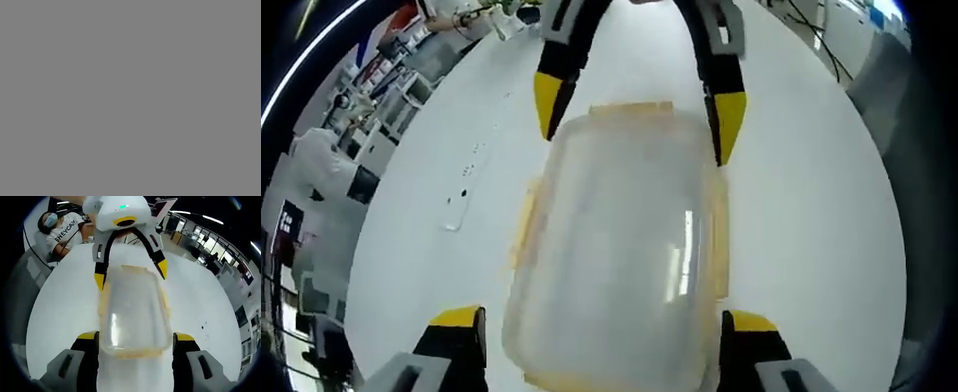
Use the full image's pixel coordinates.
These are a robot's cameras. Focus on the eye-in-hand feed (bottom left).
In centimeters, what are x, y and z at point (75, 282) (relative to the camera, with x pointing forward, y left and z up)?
(23.0, 18.5, 4.1)

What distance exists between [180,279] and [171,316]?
19.8 centimetres

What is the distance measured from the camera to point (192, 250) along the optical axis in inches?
126.25

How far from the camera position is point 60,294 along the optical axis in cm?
19.5

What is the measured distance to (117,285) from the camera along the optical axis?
0.250 m

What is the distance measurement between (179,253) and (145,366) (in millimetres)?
3672

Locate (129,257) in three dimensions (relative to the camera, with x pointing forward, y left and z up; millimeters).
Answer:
(364, 19, 174)

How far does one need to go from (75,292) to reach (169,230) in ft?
19.569

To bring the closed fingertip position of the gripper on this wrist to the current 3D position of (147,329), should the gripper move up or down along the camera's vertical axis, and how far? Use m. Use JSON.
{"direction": "down", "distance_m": 0.024}

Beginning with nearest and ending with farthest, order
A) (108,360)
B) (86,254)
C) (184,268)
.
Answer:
(108,360) < (86,254) < (184,268)

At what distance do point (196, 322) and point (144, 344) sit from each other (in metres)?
0.193

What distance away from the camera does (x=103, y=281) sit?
0.161 metres

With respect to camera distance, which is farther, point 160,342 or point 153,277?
point 153,277

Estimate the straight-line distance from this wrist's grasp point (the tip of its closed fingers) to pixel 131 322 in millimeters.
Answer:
67

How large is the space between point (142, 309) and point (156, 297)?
0.196 feet

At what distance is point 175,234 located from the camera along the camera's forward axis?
3.317 metres

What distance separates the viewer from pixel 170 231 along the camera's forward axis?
3.896 metres

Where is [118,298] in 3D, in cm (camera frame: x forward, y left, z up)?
(22.5, 4.1, -0.7)

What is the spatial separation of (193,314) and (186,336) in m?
0.206

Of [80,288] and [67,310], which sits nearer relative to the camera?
[67,310]

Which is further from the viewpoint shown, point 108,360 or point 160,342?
point 160,342

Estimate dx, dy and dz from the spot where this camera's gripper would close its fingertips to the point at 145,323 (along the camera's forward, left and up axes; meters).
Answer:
(0.069, -0.017, -0.011)

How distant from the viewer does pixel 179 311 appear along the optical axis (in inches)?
9.26

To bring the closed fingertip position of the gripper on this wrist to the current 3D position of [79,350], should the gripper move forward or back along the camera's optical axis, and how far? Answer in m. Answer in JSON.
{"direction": "back", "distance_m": 0.072}

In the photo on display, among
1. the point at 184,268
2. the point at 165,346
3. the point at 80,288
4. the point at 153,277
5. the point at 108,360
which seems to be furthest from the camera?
the point at 184,268

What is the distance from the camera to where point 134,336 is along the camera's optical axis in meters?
0.174

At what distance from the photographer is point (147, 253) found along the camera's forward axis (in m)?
0.426
